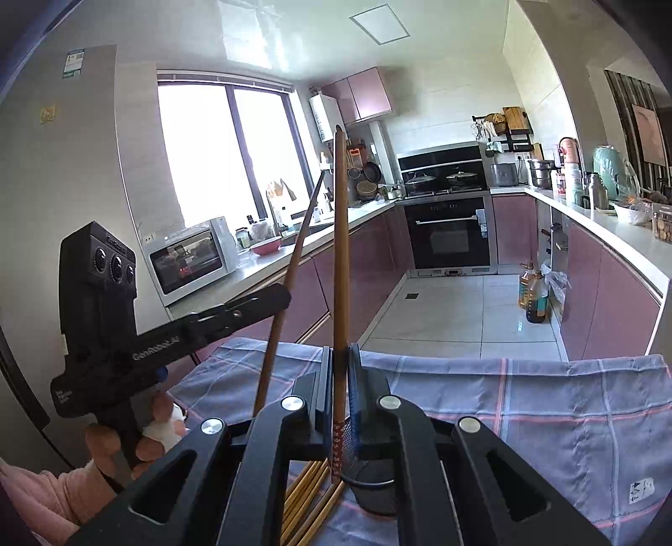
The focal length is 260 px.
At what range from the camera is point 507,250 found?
1.923 meters

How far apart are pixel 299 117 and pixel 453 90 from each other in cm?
164.9

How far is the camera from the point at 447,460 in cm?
6.1

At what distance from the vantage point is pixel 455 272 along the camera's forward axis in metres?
2.281

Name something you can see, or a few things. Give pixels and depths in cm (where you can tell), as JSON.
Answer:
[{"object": "oven", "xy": [450, 235], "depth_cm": 216.7}, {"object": "cup", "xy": [374, 487], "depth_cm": 14.7}, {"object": "pink sleeve", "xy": [36, 498]}, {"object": "blue checked tablecloth", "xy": [546, 399], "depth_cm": 22.7}]

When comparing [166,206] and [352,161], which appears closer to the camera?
[166,206]

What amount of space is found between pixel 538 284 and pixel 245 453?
1.820 m

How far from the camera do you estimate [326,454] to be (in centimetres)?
6.7

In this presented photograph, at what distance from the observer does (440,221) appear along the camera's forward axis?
7.026 ft

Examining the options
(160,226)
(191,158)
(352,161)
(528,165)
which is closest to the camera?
(160,226)

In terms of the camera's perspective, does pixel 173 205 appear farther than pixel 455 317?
No

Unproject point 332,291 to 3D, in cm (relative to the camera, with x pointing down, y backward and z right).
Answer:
(0.3, -139.0, -2.6)

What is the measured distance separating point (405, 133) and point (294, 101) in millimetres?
1233

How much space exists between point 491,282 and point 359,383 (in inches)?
92.03

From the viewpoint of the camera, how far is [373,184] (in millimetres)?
2661

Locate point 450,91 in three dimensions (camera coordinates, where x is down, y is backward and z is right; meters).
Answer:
(-2.089, -1.910, 1.182)

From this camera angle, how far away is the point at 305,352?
500 millimetres

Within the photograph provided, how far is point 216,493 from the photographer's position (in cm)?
4.8
